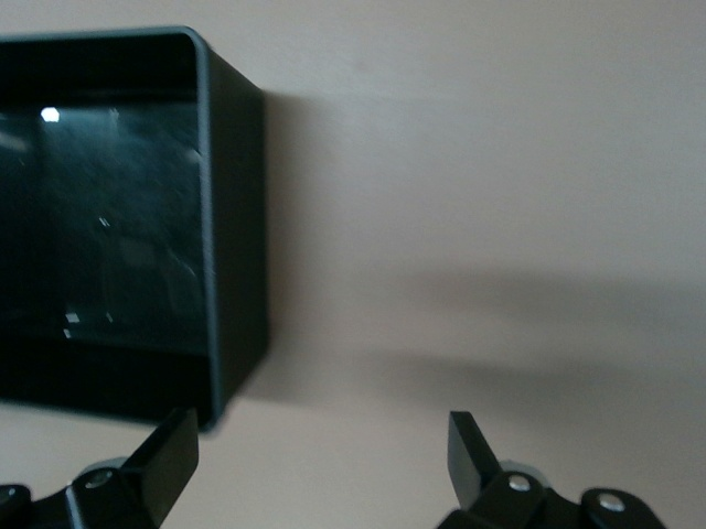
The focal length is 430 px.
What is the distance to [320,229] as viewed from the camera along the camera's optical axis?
1.098 ft

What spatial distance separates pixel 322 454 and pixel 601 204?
292mm

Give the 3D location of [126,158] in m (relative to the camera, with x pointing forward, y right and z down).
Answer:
(0.358, -0.194, -0.091)

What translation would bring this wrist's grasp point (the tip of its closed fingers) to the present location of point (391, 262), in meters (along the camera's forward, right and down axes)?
(0.163, 0.038, -0.062)

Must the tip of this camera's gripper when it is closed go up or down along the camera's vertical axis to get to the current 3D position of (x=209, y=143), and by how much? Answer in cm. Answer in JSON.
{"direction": "up", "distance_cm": 12.9}

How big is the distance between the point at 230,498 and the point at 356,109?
36.0cm

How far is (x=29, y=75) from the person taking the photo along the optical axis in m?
0.31

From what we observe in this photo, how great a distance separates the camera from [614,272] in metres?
0.29

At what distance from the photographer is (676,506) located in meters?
0.30

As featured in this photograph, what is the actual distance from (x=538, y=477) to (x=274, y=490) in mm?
224

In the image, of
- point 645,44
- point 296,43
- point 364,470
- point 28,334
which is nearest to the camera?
point 645,44

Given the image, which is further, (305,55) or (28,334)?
(28,334)

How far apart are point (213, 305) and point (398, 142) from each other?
0.17 meters

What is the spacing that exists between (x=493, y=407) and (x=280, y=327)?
0.18m

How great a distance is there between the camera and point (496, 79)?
288mm

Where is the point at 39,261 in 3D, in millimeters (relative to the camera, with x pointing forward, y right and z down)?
(393, -295, -4)

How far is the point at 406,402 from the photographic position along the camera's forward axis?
340 millimetres

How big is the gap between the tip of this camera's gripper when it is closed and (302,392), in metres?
0.20

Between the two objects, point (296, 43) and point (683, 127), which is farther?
point (296, 43)

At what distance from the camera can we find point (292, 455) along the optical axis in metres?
0.37

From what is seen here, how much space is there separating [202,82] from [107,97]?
17.2 cm

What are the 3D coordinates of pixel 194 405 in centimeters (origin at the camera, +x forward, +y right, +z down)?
(29.3, -11.1, 9.6)

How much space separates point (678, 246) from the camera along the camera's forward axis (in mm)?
281

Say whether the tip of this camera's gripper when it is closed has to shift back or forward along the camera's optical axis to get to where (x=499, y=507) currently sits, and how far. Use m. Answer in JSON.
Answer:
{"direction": "back", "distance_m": 0.068}

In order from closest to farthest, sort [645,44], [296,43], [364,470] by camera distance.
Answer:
[645,44] → [296,43] → [364,470]

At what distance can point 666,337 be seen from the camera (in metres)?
0.29
